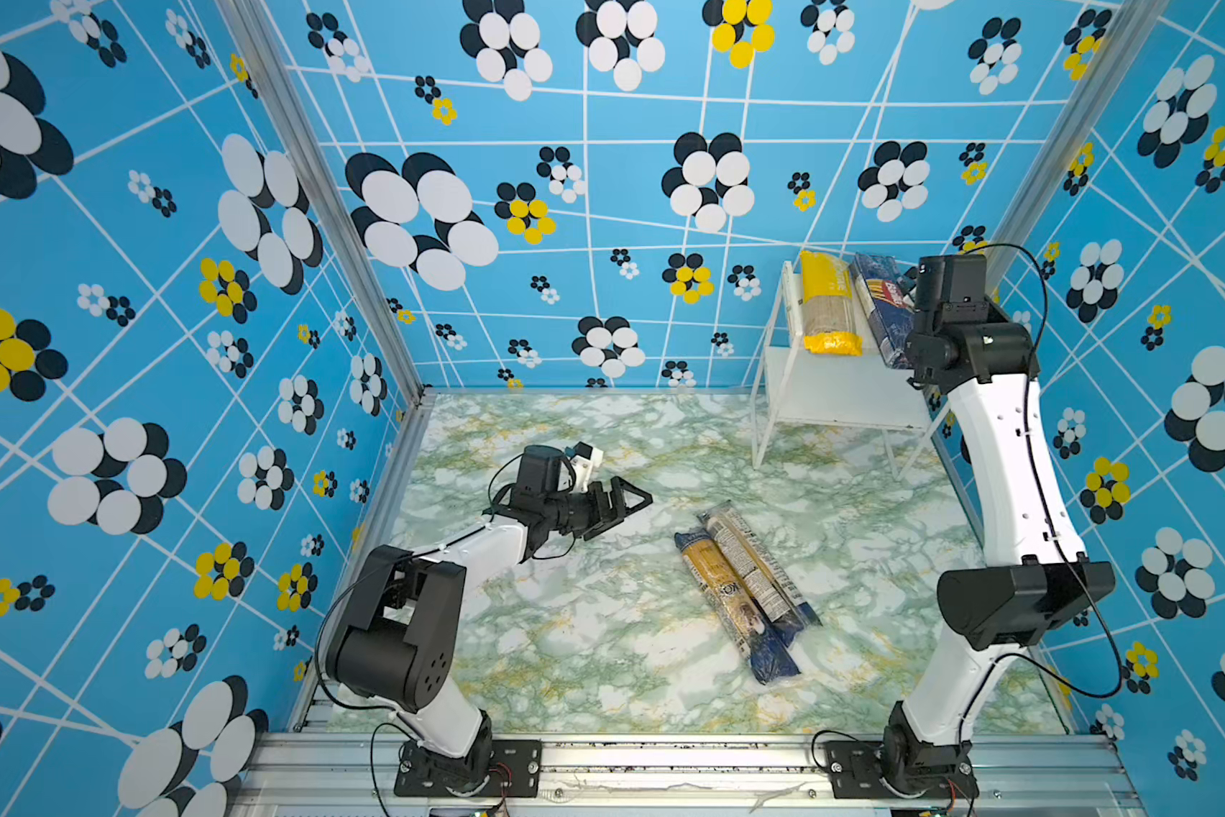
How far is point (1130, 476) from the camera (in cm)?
74.7
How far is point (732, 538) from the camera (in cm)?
95.3
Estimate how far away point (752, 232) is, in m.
0.97
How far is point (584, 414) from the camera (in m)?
1.19
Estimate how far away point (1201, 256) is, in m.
0.65
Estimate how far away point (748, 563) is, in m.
0.92
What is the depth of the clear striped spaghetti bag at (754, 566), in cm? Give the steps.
Edges: (707, 508), (801, 624)
Physical span ≈ 25.1 cm
Apparent span = √((801 - 707)² + (624 - 508)²) = 149 px
Focal length ≈ 530 px
Distance from the camera = focal length · physical span / apparent span = 530 · 25.1 / 149 = 89.3 cm
